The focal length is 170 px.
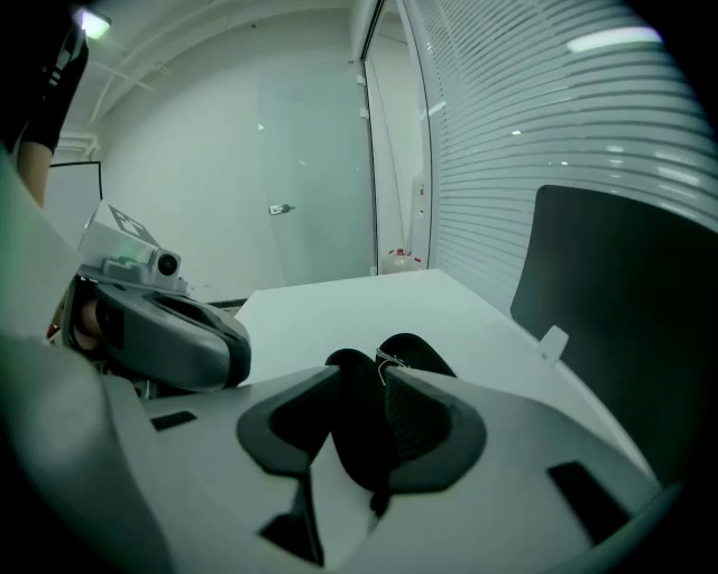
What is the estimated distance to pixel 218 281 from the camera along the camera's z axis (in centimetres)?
146.9

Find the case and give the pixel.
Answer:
(356, 443)

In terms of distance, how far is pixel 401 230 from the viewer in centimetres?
154.1

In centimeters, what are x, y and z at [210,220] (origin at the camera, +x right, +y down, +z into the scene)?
(-136.1, -61.9, 120.6)

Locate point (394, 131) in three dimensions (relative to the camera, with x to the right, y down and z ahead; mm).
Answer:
(322, -1384, 1172)

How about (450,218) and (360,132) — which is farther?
(360,132)

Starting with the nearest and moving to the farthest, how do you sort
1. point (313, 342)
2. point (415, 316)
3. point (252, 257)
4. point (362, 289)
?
point (313, 342), point (415, 316), point (362, 289), point (252, 257)

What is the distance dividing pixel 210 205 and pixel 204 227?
0.706 feet

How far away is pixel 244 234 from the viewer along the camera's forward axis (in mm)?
1299

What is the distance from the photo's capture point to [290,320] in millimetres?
332

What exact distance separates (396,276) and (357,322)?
0.232 meters

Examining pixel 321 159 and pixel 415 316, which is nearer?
pixel 415 316

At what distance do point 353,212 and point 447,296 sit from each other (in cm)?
113.3

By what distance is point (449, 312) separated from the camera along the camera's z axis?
0.318 meters

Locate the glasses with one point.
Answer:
[388, 363]

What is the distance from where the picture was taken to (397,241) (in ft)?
5.162

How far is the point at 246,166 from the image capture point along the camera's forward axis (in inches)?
41.56

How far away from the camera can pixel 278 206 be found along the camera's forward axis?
1221mm

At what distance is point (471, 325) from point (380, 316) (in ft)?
0.571
